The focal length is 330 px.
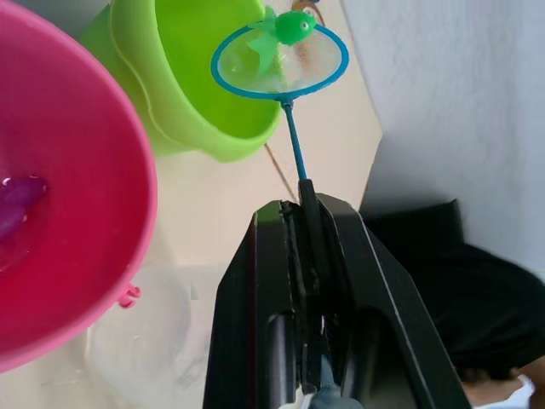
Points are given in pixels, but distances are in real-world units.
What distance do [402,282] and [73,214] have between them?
0.170 meters

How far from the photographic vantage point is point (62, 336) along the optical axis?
4.57 inches

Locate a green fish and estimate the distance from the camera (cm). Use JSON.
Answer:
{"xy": [295, 25], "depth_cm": 17.3}

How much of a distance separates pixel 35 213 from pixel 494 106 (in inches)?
31.71

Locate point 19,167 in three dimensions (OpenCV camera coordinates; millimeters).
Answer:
(-129, -18, 168)

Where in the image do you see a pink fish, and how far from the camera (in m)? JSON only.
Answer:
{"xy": [22, 199], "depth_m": 0.167}

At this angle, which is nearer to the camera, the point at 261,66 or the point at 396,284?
the point at 396,284

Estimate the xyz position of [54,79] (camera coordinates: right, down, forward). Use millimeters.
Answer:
(-91, -51, 138)

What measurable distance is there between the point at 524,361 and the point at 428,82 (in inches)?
29.07

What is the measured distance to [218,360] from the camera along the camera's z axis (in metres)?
0.056

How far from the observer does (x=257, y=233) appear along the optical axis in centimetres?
7.0

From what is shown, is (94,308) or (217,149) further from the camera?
(217,149)

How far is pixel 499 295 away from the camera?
827 mm

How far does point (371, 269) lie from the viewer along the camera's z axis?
0.062 m

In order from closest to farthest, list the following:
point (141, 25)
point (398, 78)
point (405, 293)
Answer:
point (405, 293) < point (141, 25) < point (398, 78)

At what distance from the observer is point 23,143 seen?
0.542ft

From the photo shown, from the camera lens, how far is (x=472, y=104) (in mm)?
702

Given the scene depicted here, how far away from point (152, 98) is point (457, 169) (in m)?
0.863

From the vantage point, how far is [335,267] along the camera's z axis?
0.214 feet
